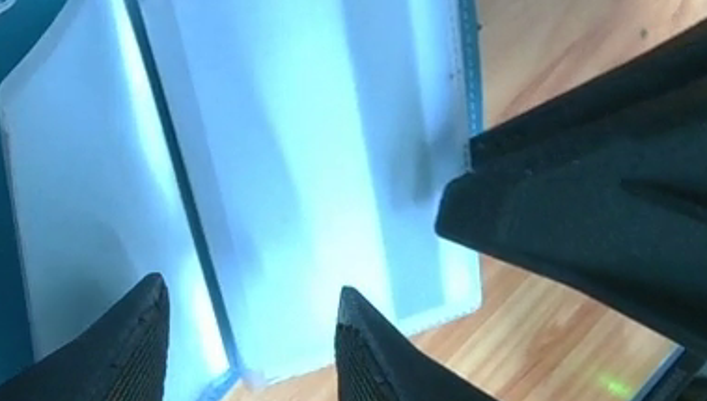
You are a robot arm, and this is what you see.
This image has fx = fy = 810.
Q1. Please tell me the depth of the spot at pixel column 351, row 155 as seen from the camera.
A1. The camera is 16.8 cm from the spot at pixel column 351, row 155.

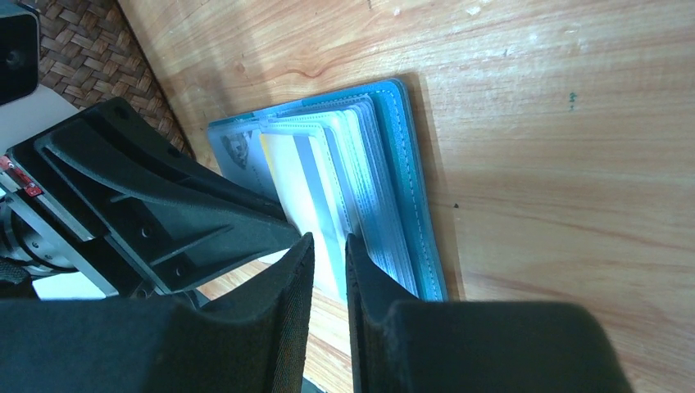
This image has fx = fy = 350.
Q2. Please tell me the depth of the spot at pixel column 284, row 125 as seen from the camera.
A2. The camera is 15.4 cm from the spot at pixel column 284, row 125.

